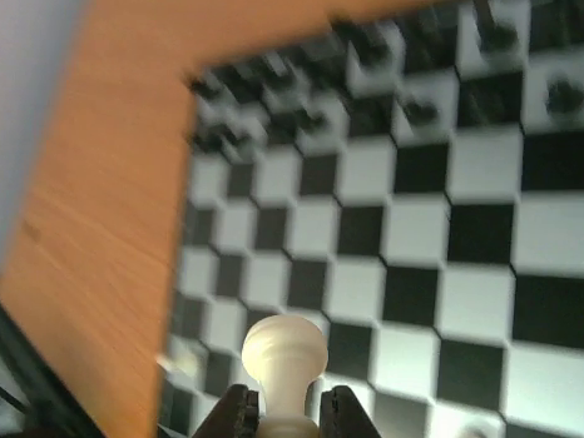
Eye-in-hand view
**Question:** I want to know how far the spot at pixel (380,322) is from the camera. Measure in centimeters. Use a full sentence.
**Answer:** The spot at pixel (380,322) lies at roughly 24.9 cm from the camera.

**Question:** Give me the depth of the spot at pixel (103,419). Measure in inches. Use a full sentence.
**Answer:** From the viewpoint of this photo, the spot at pixel (103,419) is 16.2 in away.

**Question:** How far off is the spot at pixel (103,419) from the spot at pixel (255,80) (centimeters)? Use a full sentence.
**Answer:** Between the spot at pixel (255,80) and the spot at pixel (103,419), the distance is 31.0 cm.

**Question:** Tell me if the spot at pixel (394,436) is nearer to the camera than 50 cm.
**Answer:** yes

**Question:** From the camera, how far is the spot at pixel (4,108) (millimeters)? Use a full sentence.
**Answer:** The spot at pixel (4,108) has a depth from the camera of 572 mm.

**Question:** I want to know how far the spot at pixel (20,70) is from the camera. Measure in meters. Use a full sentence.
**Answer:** The camera sees the spot at pixel (20,70) at a depth of 0.572 m.

